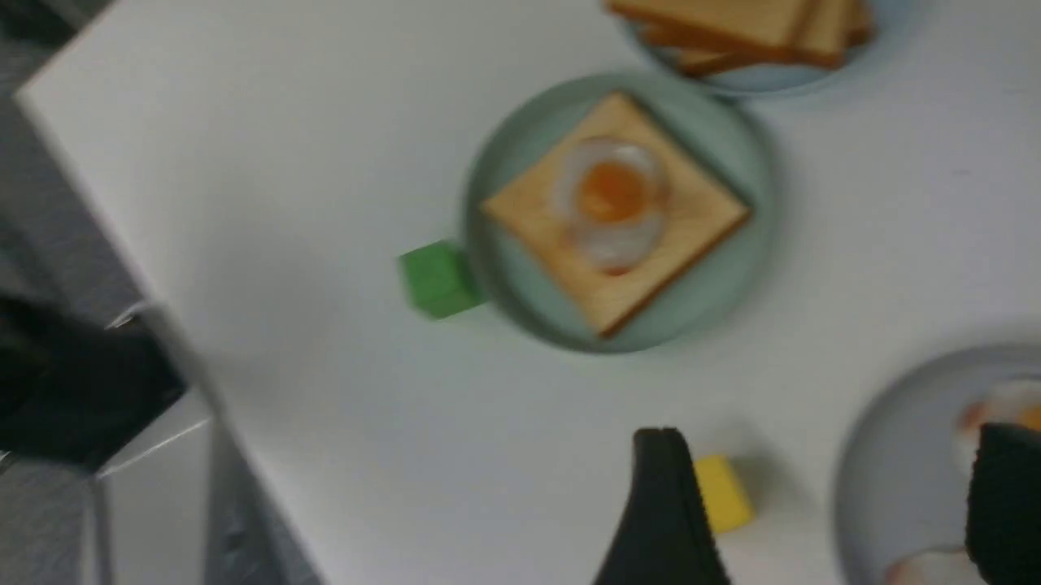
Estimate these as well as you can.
Out of the green cube at (439, 283) and the blue-grey plate at (703, 123), which is bigger in real life?
A) the blue-grey plate
B) the green cube
A
To get the blue-grey plate at (703, 123) onto the green cube at (439, 283), is the required image direction down or up?
A) up
B) down
B
With the wrist camera held in place, toward which side should the yellow cube at (728, 509) be moved to centre it horizontally in the image?
A) right
B) left
B
